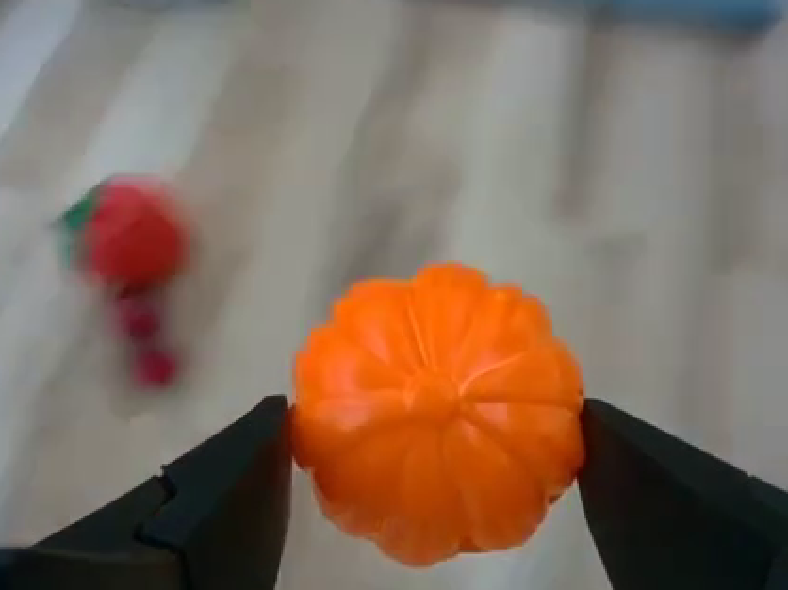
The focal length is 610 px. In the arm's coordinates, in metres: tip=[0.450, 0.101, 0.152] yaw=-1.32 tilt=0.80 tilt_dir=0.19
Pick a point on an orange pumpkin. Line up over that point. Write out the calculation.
Orange pumpkin: at (436, 438)
Going straight down, the gripper lands at: (432, 425)
Offset right in the picture ≈ -0.002 m
Offset up in the picture ≈ -0.008 m
Picture right, in the arm's axes = (cos(yaw), sin(yaw)) = (cos(-1.32), sin(-1.32)) = (0.248, -0.969)
Picture up, in the arm's axes = (-sin(yaw), cos(yaw)) = (0.969, 0.248)
Move = offset right × picture right + offset up × picture up = -0.002 × (0.248, -0.969) + (-0.008) × (0.969, 0.248) = (-0.008, 0.000) m
Target = tip + move = (0.450, 0.101) + (-0.008, 0.000) = (0.442, 0.101) m
Distance to move = √((-0.008)² + 0.000²) = 0.008 m
Lined up before the move (within 0.02 m)? 0.008 < 0.02, so yes
